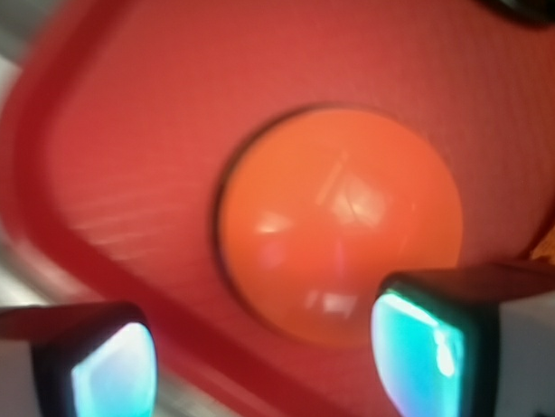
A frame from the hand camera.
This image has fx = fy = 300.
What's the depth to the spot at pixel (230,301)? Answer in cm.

11.6 centimeters

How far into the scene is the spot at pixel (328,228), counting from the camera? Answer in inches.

3.3 inches

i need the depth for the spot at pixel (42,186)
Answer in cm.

11.0 centimeters

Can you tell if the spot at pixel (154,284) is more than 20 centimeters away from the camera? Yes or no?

no

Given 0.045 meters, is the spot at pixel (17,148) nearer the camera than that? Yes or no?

no

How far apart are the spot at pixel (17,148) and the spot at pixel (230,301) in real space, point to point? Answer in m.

0.100 meters

